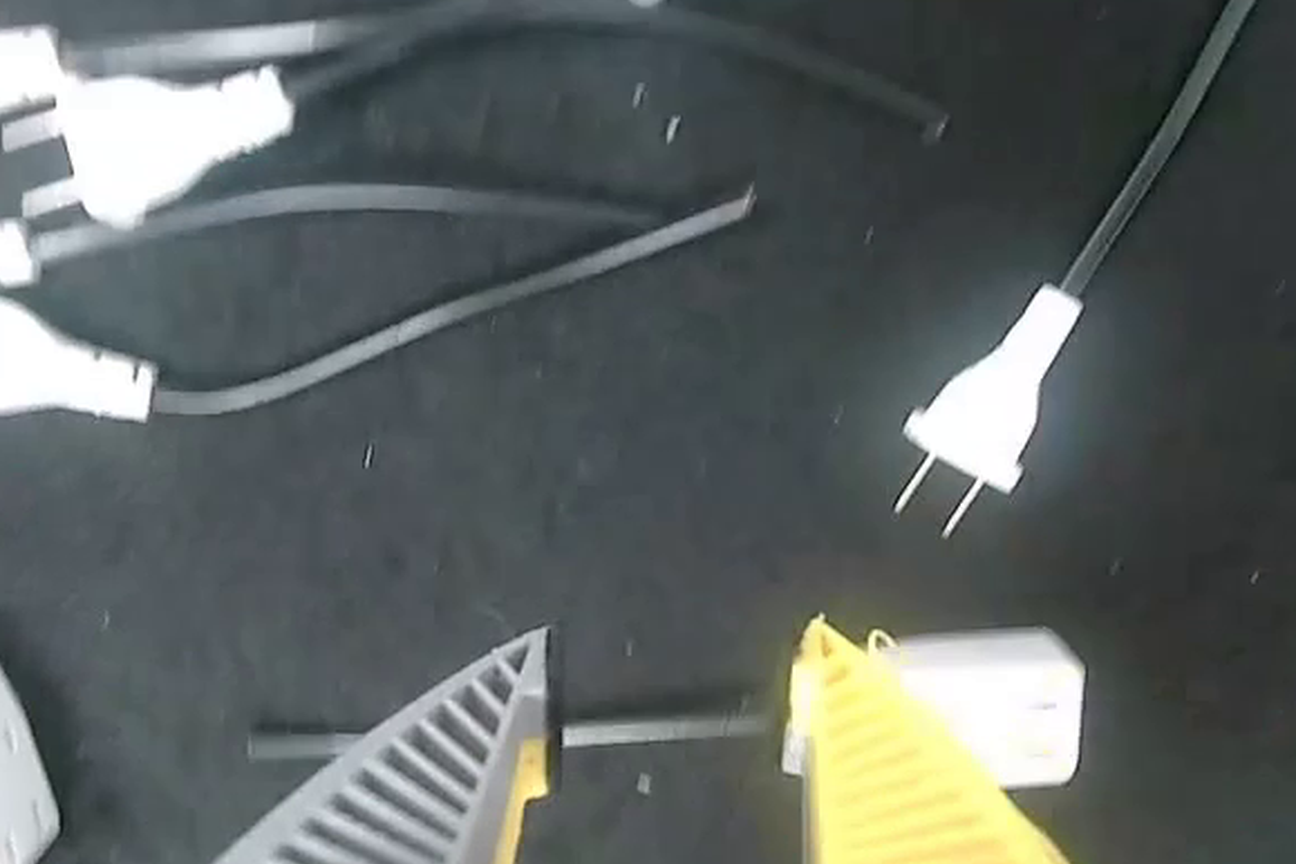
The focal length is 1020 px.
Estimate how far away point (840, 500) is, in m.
0.225
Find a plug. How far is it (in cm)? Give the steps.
Location: (981, 419)
Edge pixels: (941, 390), (1034, 424)
Span in pixels = sqrt((1034 - 941)^2 + (424 - 390)^2) = 99 px
Real span: about 2.2 cm
Depth = focal length * real span / span in pixels = 1020 * 2.2 / 99 = 22.7 cm
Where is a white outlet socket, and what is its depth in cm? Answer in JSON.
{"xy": [10, 795], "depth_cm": 22.7}
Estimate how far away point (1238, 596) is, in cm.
23.3
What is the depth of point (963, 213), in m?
0.205
